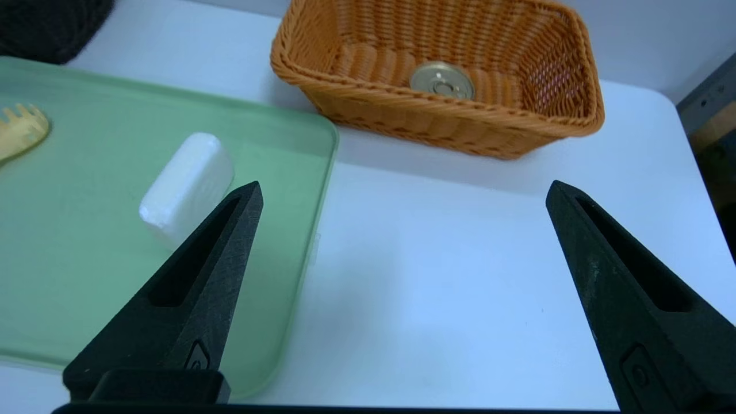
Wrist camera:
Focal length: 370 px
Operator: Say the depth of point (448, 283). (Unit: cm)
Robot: 31.9
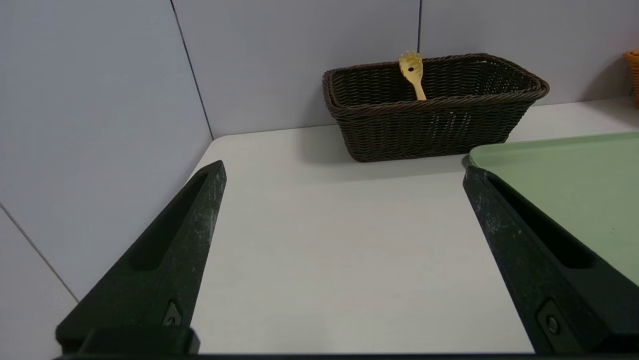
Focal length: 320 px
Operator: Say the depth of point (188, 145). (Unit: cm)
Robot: 54.2
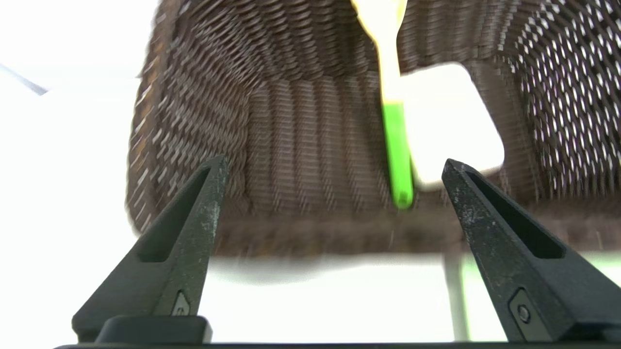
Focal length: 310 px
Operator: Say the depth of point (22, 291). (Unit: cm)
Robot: 27.2
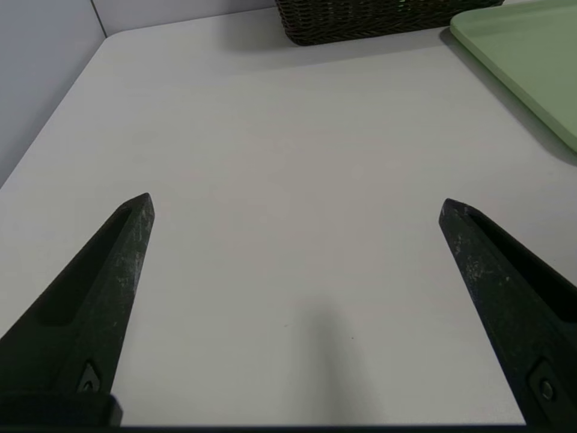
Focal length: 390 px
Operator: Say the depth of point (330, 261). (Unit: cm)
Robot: 22.1
